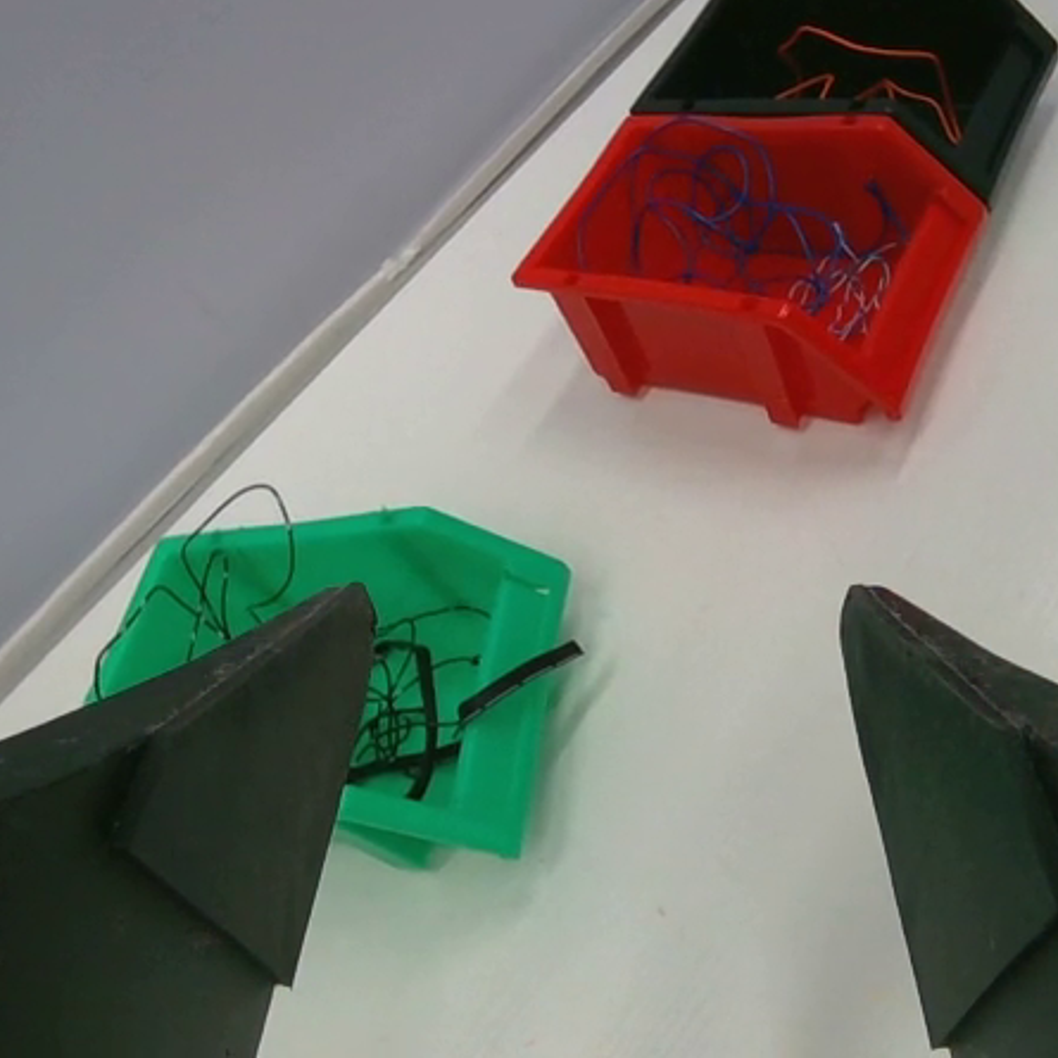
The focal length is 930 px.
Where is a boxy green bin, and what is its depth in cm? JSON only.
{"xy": [422, 559], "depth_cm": 38.4}
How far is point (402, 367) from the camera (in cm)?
55.0
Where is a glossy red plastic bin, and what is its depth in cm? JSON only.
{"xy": [647, 331], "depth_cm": 42.3}
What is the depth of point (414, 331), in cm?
56.5
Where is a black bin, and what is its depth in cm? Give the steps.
Pixel: (759, 46)
Edge pixels: (704, 10), (1038, 94)
Span in the image = sqrt((1038 - 704)**2 + (94 - 10)**2) = 344 px
Real span ~ 18.1 cm
Depth = focal length * real span / span in the image = 930 * 18.1 / 344 = 48.9 cm
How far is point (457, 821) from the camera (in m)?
0.317
